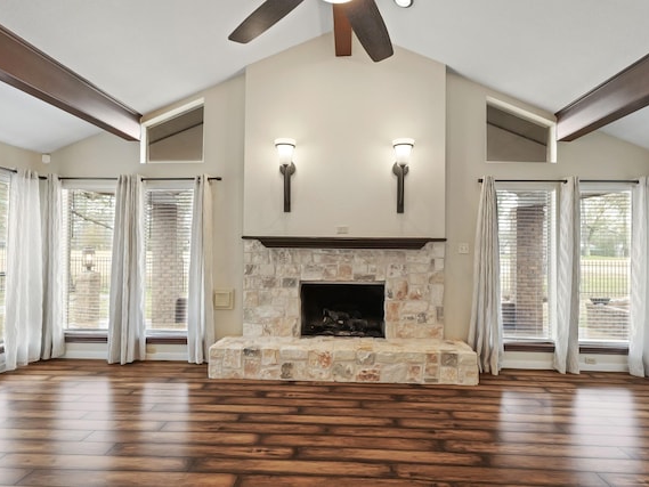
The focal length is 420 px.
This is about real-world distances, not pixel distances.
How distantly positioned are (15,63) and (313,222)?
104 inches

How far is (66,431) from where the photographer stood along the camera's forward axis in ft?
9.57

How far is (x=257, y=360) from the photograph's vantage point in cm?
404

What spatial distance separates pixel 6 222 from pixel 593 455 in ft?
17.9

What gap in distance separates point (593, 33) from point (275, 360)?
3.69 metres

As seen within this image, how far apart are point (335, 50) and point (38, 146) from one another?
333cm

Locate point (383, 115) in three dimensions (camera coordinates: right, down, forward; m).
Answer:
(0.61, -1.31, 4.34)

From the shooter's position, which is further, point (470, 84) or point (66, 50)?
point (470, 84)

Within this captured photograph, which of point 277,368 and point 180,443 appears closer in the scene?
point 180,443

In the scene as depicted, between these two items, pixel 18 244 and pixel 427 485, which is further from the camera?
pixel 18 244

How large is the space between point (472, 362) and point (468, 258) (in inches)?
43.3

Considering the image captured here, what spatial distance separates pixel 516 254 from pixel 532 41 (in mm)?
2113

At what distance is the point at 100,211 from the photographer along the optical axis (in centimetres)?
485

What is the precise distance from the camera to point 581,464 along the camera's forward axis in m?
2.48

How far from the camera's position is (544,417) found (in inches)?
124

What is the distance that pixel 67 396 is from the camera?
3.59m

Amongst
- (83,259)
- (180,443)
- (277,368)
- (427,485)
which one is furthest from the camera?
(83,259)

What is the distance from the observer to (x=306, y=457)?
101 inches

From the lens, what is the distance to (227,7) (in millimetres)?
3343

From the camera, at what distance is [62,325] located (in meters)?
4.75

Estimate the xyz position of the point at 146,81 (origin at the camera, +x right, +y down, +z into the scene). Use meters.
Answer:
(-1.68, -1.53, 4.04)

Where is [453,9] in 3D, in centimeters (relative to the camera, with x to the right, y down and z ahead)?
(103, -187, 335)

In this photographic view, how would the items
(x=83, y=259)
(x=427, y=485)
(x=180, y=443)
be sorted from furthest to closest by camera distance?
(x=83, y=259) > (x=180, y=443) > (x=427, y=485)
